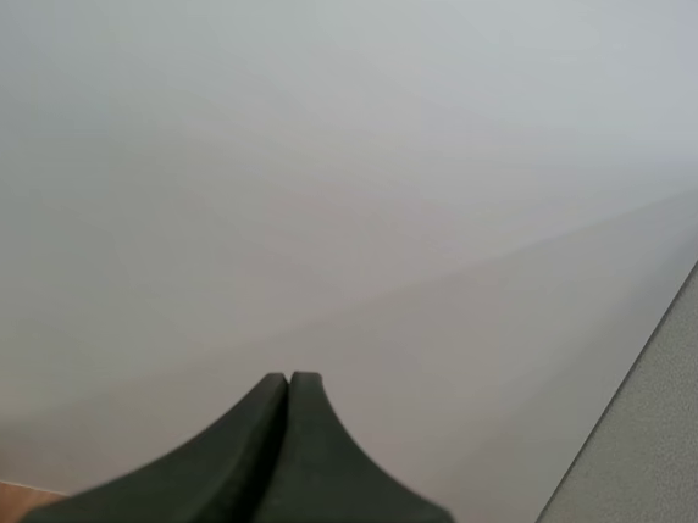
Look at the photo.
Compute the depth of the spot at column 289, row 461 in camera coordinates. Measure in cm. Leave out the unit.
7.0
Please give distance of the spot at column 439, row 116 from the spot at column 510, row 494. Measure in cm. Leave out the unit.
50.5
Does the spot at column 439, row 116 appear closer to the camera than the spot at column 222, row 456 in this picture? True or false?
False
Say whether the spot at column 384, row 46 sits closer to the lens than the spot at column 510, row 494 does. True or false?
True
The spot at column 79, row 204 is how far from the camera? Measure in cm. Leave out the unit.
45.7
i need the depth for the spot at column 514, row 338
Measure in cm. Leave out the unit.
52.3
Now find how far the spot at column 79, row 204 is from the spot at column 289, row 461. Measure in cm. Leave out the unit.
47.1
